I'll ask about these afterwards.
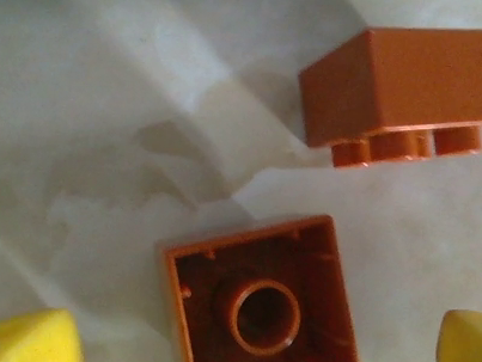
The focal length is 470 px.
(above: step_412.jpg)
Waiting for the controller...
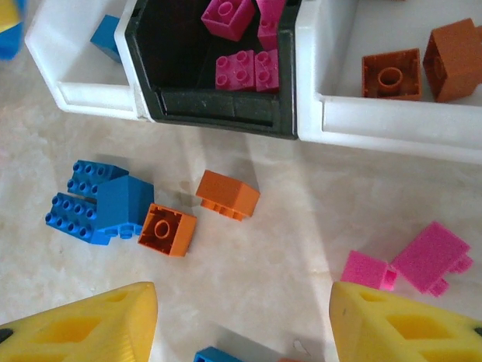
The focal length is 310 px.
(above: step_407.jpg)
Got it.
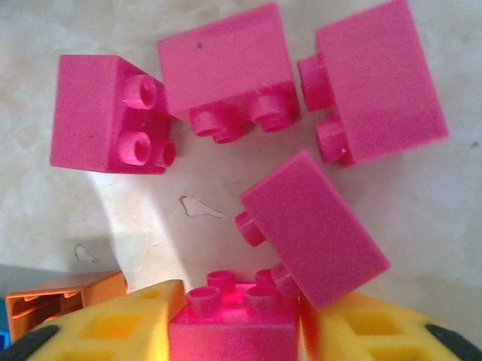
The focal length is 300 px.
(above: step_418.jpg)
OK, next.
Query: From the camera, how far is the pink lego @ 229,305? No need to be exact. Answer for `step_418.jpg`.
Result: 8 cm
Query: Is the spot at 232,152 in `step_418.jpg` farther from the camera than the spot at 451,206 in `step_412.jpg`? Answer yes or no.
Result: no
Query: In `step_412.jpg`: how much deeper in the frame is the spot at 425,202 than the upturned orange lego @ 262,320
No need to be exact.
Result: 3 cm
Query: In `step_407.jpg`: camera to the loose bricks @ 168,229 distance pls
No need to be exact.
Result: 22 cm
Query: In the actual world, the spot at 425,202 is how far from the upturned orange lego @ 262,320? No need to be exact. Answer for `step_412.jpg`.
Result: 6 cm
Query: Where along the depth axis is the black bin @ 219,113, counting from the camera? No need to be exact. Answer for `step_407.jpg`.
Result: 21 cm
